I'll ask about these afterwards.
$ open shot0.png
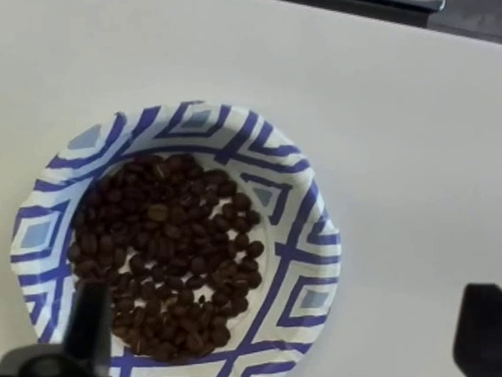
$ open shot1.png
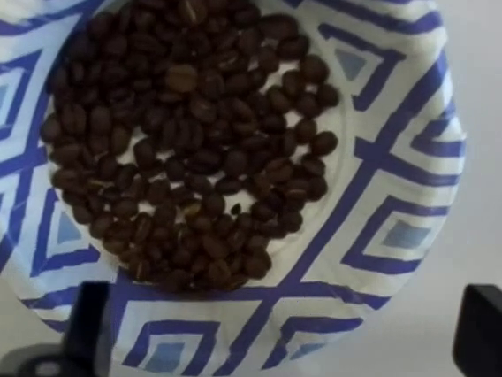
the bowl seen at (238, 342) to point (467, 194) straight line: 100 mm
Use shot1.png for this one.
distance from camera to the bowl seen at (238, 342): 218 mm
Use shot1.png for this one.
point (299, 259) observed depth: 234 mm
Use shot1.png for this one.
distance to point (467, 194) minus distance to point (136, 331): 36 mm
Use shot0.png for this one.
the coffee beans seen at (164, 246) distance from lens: 318 mm
